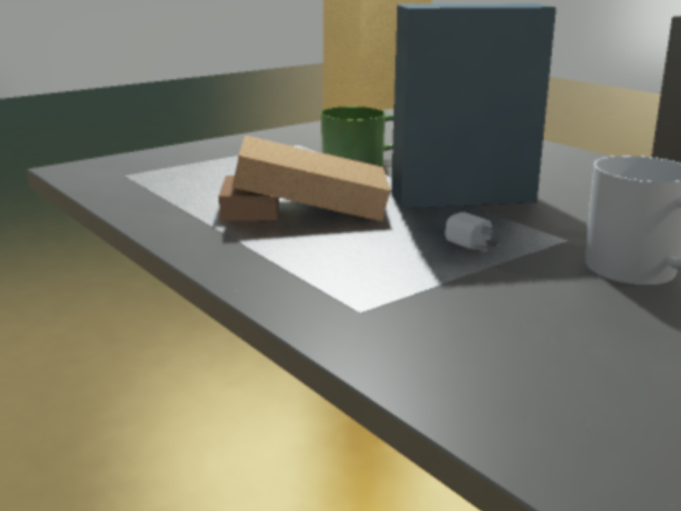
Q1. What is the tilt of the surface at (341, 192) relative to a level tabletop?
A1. ~90°

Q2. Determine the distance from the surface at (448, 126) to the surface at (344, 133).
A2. ~21.0 centimeters

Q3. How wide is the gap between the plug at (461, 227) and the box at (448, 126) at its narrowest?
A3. ~10.6 centimeters

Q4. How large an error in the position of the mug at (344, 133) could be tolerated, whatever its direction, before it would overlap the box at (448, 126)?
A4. ~11.8 centimeters

